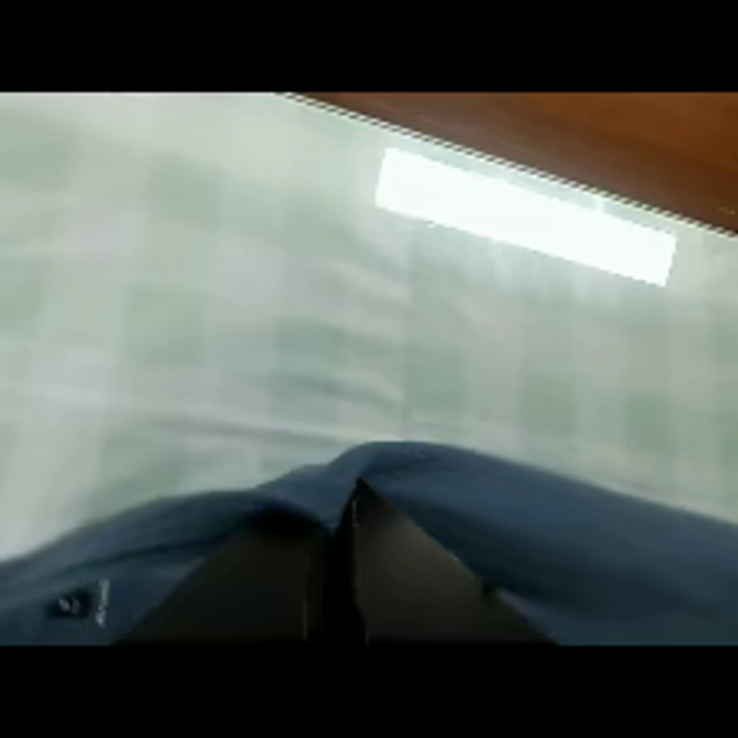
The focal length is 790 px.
Range to the spot at (548, 331) (cm)? Return JSON.
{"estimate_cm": 49}
Determine whether the spot at (123, 443) or the spot at (298, 179) is closer to the camera. Return JSON.
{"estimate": "spot at (123, 443)"}
Find the depth of the spot at (209, 308). In cm, please. Return JSON.
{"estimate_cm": 41}
Is the spot at (617, 390) out past 20 centimetres from the camera? Return JSON.
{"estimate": true}
